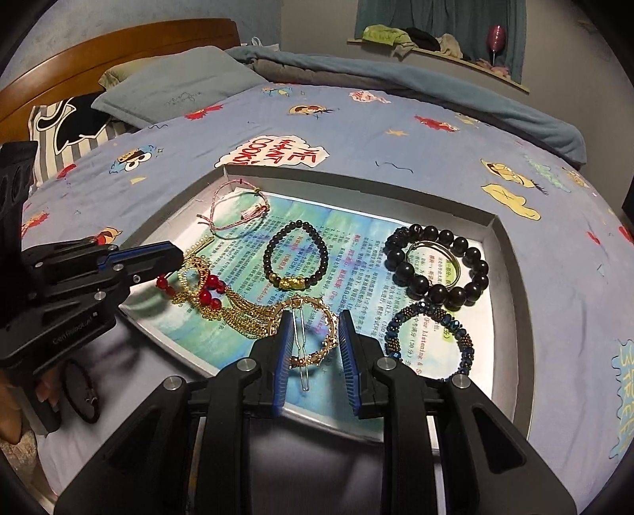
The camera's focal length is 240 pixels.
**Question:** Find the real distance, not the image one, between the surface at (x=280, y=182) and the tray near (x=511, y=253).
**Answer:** 222 mm.

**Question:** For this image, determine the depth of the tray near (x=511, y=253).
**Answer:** 140 mm.

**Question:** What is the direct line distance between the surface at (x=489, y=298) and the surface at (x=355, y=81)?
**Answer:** 1021 mm.

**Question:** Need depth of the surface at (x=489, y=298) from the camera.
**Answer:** 149 mm.

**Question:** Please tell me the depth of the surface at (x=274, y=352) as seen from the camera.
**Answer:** 87 mm.

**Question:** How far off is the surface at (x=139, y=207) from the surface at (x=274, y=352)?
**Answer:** 289 mm.

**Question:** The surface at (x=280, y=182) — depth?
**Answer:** 240 mm.

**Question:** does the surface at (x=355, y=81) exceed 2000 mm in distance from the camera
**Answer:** Nope.

